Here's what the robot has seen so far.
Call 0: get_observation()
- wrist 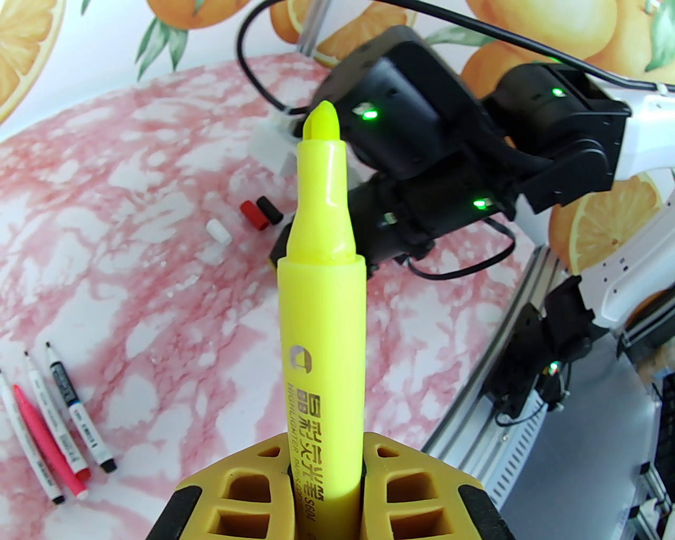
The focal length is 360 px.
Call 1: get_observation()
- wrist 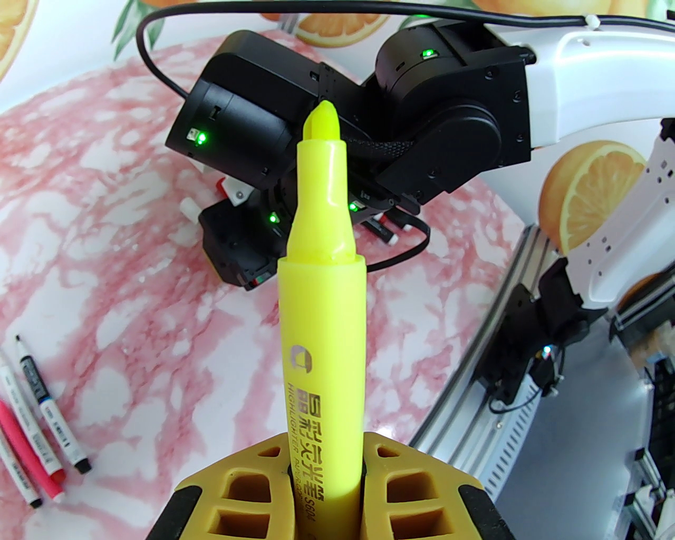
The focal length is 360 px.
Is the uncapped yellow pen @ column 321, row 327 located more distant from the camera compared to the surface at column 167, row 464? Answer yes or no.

No

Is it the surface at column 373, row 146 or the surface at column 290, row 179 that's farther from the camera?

The surface at column 290, row 179

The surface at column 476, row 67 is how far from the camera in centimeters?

Approx. 10.9 centimetres

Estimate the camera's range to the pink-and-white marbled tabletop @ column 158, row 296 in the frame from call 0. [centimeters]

Approx. 32.2 centimetres

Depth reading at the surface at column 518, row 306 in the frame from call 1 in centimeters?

Approx. 45.7 centimetres

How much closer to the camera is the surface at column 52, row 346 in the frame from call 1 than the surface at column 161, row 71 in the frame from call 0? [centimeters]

31.4 centimetres

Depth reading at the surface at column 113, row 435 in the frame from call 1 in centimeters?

Approx. 21.9 centimetres

